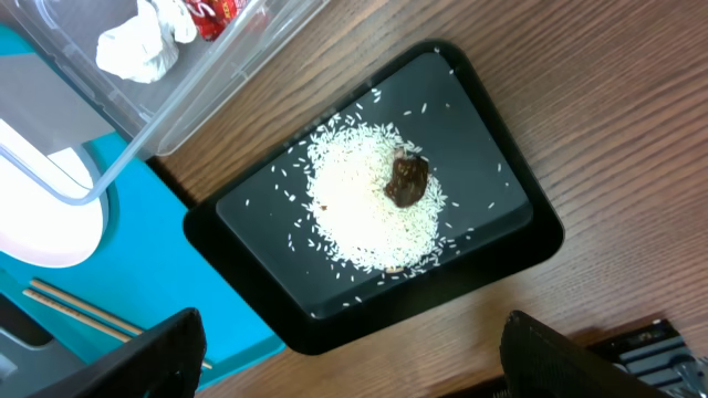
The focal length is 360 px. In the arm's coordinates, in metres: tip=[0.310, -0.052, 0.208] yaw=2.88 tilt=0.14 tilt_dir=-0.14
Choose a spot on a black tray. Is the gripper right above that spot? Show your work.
Black tray: pixel (281, 278)
Going straight down, the gripper lands at: (390, 127)
Gap right in the picture ≈ -0.104 m
Gap up in the picture ≈ -0.164 m
Picture right, in the arm's axes = (cos(yaw), sin(yaw)) = (cos(2.88), sin(2.88)) = (-0.966, 0.259)
Picture up, in the arm's axes = (-sin(yaw), cos(yaw)) = (-0.259, -0.966)
Move = gap right * picture right + gap up * picture up = -0.104 * (-0.966, 0.259) + (-0.164) * (-0.259, -0.966) = (0.143, 0.131) m
Target = tip + move = (0.310, -0.052) + (0.143, 0.131) = (0.453, 0.079) m
Distance to move = sqrt(0.143^2 + 0.131^2) = 0.194 m
Lined up (within 0.02 m)? 0.194 >= 0.02, so no
